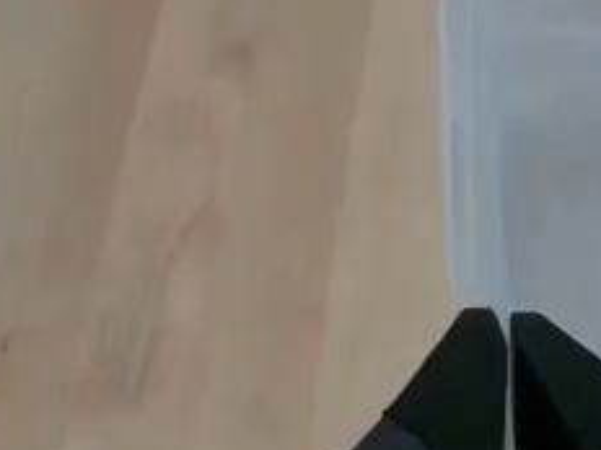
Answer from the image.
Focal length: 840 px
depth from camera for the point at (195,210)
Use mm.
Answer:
I'd estimate 346 millimetres.
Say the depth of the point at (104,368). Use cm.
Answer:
It's 33.4 centimetres away.
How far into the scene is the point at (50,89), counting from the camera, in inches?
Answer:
I'd say 15.2 inches.
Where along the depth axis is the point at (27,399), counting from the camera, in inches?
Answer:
Approximately 13.3 inches.
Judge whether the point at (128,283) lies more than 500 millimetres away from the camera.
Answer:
no
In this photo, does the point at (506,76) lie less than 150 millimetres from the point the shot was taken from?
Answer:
no
